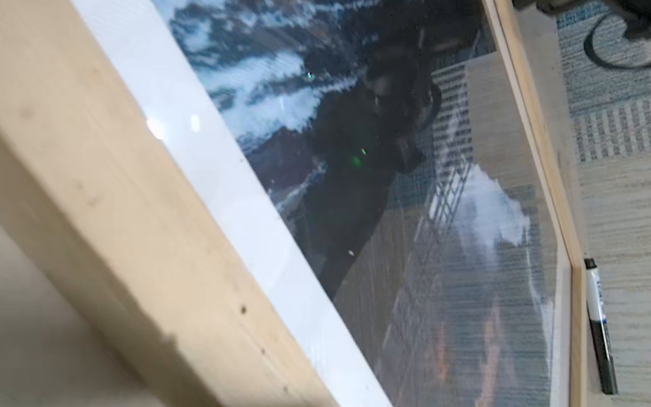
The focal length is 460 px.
1. Is point 358,276 nearer to the camera than point 0,248, or the other way round?
[a] point 0,248 [b] point 358,276
a
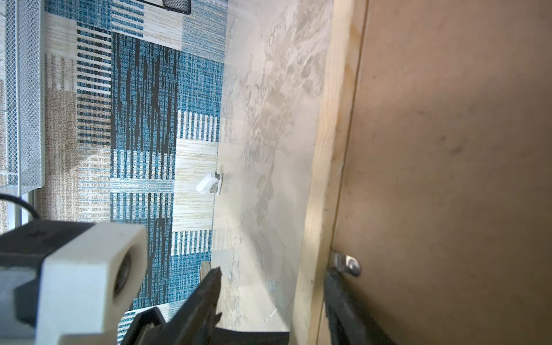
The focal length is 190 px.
2. Is point 289,48 nearer to the camera than point 147,170, or the other way round?
[a] point 147,170 [b] point 289,48
b
